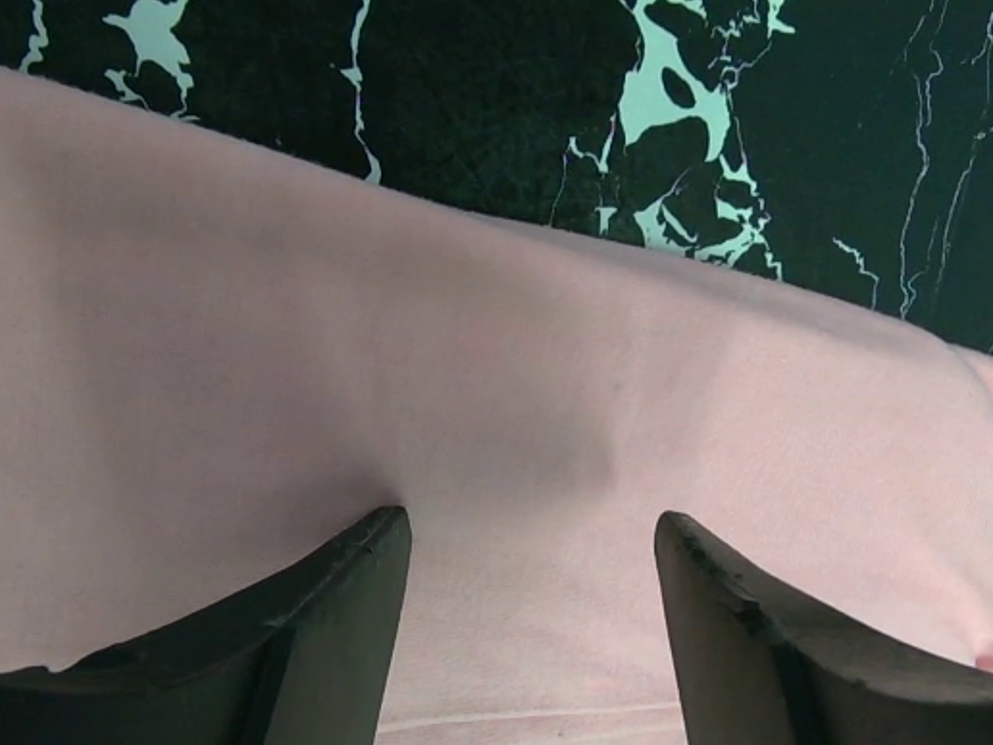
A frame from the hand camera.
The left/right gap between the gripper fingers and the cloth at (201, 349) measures 5.3 cm to the left.
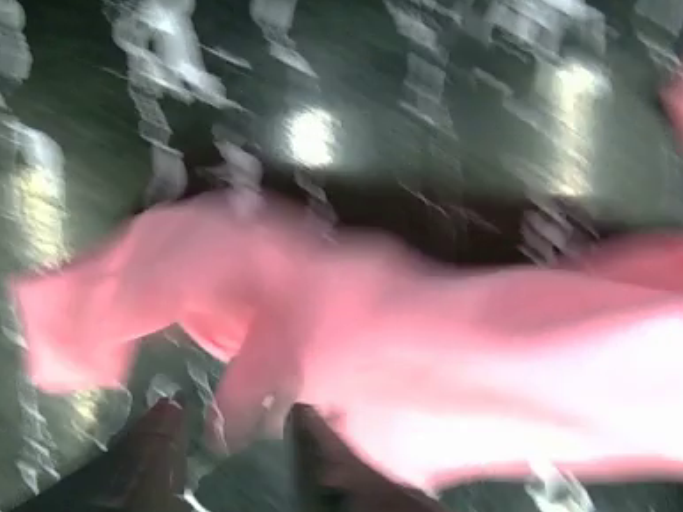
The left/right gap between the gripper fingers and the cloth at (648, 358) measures 14.4 cm to the right.
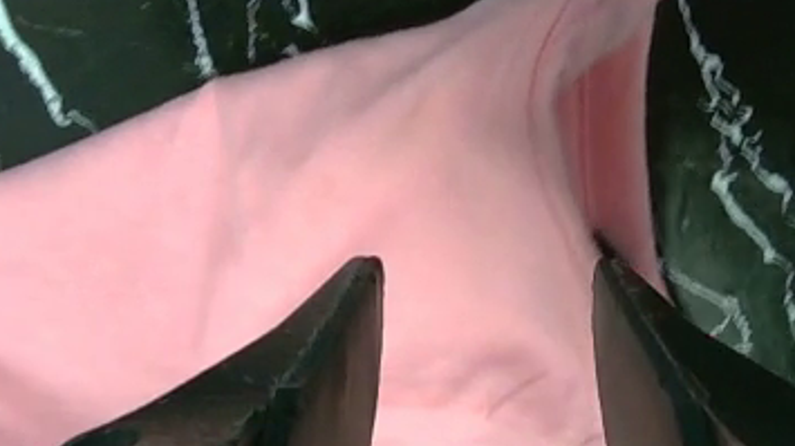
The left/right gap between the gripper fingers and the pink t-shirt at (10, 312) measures 15.1 cm to the left.
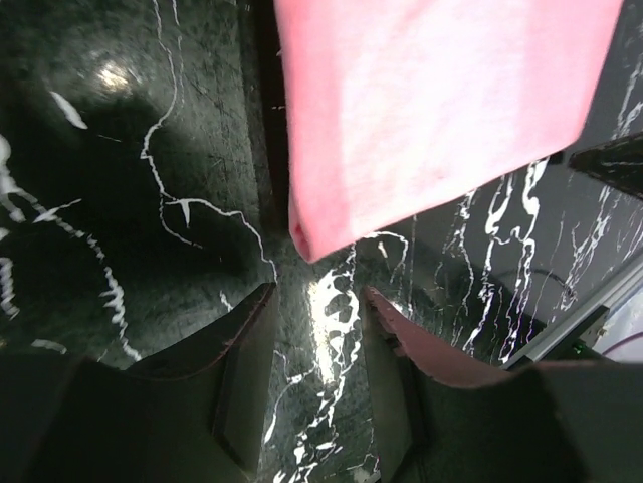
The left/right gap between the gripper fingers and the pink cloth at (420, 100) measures 3.8 cm to the right.
